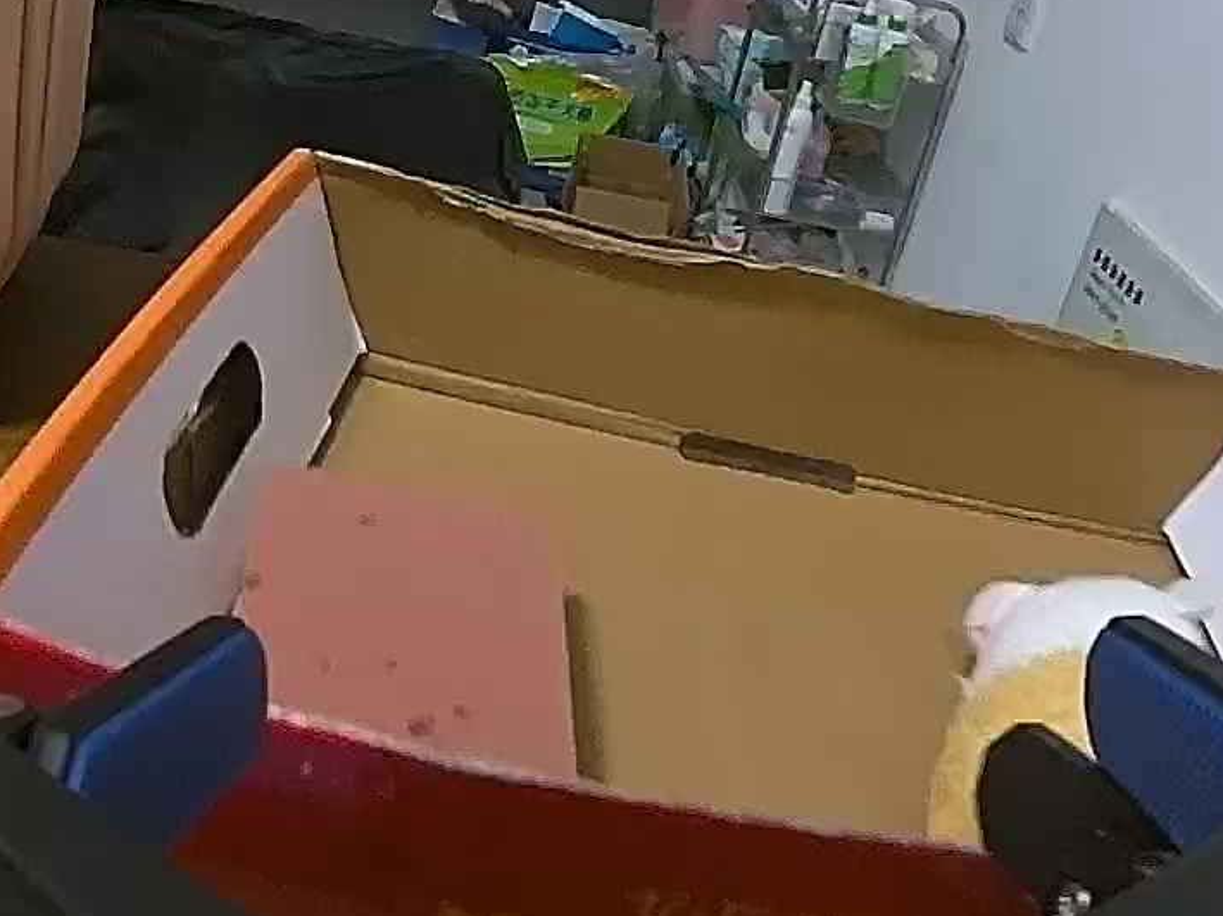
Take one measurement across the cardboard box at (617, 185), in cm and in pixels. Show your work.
Actual size ≈ 19.2 cm
Opposite edges: (573, 176), (686, 199)
Size in the image = √((686 - 573)² + (199 - 176)²) = 115 px
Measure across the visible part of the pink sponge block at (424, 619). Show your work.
Actual size ≈ 6.8 cm
Opposite edges: (243, 582), (566, 649)
Size in the image = √((566 - 243)² + (649 - 582)²) = 330 px
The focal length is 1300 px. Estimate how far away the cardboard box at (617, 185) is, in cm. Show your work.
Distance = focal length × actual size / size in the image = 1300 × 19.2 / 115 = 217.0 cm
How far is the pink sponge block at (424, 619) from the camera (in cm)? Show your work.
Distance = focal length × actual size / size in the image = 1300 × 6.8 / 330 = 26.8 cm
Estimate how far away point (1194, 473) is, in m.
0.41
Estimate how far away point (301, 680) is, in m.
0.23
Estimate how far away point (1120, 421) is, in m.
0.40
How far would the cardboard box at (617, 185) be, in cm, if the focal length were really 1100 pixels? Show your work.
Distance = focal length × actual size / size in the image = 1100 × 19.2 / 115 = 183.7 cm
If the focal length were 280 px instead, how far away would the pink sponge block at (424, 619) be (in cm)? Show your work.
Distance = focal length × actual size / size in the image = 280 × 6.8 / 330 = 5.8 cm
